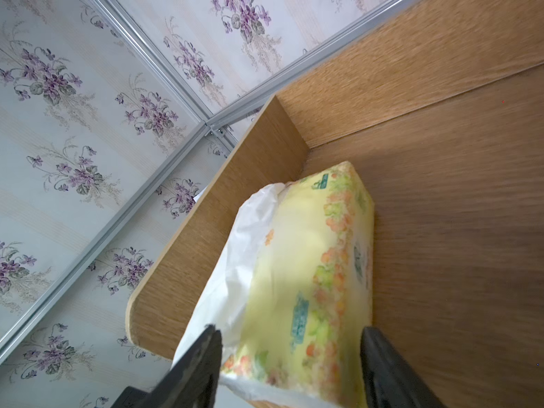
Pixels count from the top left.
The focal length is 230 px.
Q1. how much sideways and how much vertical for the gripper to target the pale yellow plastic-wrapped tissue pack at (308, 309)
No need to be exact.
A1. 0.01m right and 0.01m up.

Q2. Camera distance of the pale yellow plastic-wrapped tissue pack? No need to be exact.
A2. 0.10m.

